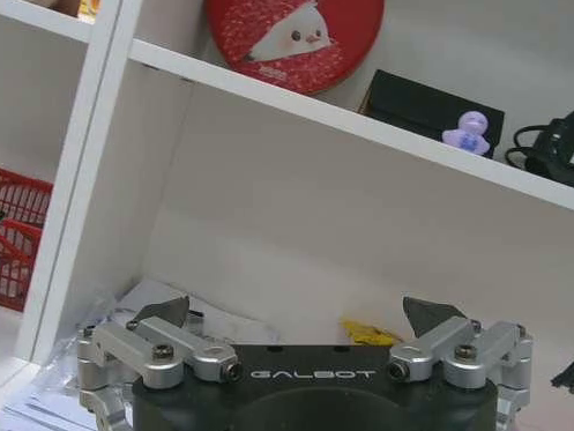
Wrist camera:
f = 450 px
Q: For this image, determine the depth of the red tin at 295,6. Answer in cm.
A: Around 53.9 cm
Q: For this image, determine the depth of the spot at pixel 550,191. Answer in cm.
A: Around 40.7 cm
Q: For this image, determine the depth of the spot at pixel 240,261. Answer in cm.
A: Around 68.8 cm
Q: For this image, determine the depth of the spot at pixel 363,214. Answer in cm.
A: Around 66.2 cm
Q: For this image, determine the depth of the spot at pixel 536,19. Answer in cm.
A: Around 59.8 cm
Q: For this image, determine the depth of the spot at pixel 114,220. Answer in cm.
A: Around 51.5 cm
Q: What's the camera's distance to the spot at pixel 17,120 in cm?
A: Around 65.8 cm
